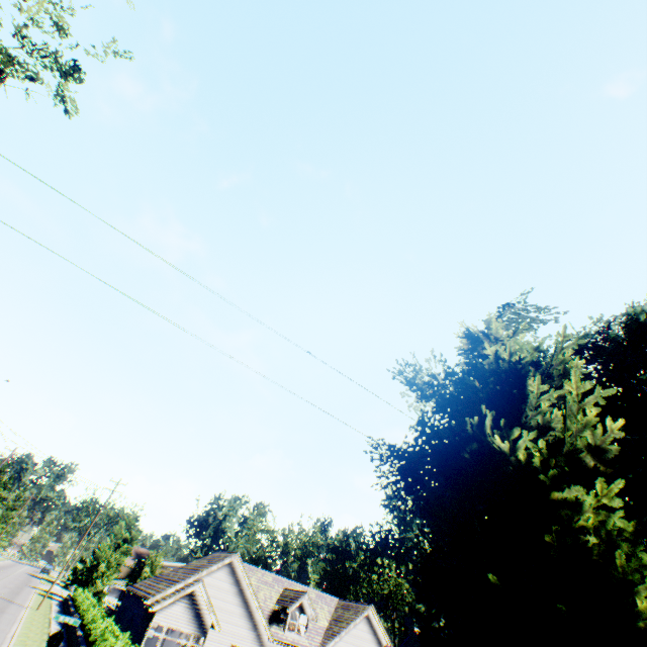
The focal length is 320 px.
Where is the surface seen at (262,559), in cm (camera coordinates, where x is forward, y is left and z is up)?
(7675, 1451, -5600)

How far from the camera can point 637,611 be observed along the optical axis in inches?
139

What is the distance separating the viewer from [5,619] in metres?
23.7

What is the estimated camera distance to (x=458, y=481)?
5.74 meters

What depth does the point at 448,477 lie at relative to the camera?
547 cm

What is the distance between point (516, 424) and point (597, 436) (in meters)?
1.42

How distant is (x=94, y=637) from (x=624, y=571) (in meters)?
28.1

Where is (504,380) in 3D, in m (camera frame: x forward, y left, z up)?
(6.20, -3.48, -1.09)

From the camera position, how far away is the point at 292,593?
29.9 metres

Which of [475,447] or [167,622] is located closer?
[475,447]

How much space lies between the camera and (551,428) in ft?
18.7

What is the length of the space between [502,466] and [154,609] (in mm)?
28026

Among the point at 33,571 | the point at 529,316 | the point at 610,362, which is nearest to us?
the point at 610,362

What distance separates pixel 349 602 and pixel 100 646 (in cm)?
2499

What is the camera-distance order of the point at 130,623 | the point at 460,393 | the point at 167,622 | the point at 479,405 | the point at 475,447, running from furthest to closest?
1. the point at 130,623
2. the point at 167,622
3. the point at 460,393
4. the point at 479,405
5. the point at 475,447

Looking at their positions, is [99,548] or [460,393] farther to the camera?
[99,548]

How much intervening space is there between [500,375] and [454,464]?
1956 millimetres

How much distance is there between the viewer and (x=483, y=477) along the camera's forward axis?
17.5 ft

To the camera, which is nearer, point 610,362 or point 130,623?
point 610,362

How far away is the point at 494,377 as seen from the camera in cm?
616

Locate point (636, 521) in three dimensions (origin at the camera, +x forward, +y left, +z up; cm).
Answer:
(416, -403, -254)

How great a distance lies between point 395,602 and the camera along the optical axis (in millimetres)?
59812

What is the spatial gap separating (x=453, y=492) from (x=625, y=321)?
739 centimetres
